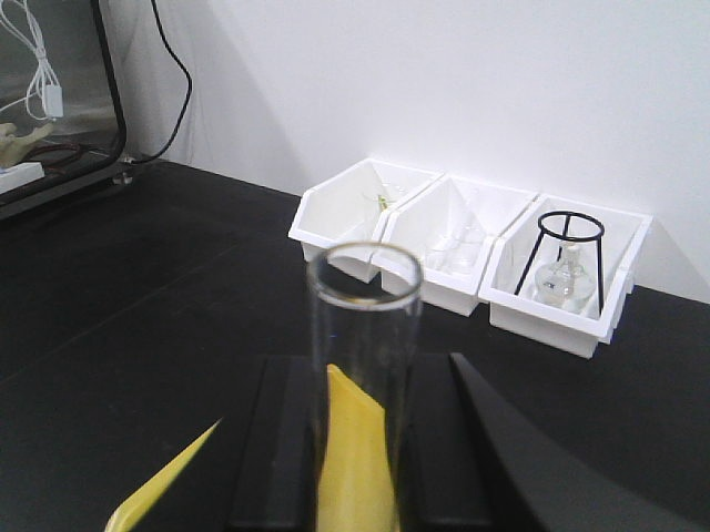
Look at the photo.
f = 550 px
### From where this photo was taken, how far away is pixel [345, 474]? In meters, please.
0.097 meters

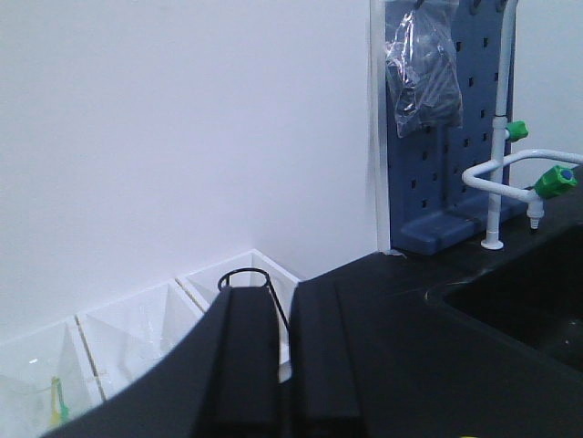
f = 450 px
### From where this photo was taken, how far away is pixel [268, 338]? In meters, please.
0.091 meters

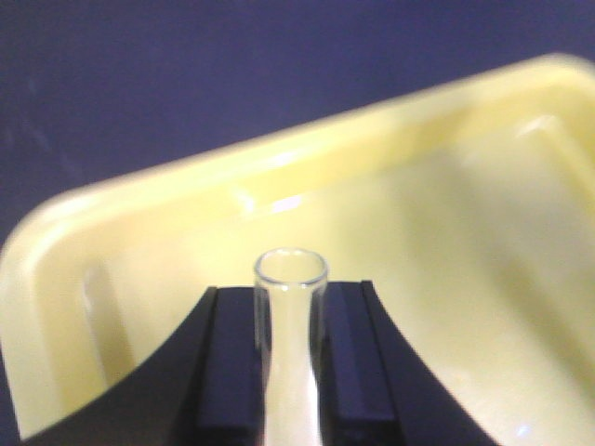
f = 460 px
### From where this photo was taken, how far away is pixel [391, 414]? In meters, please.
0.068 meters

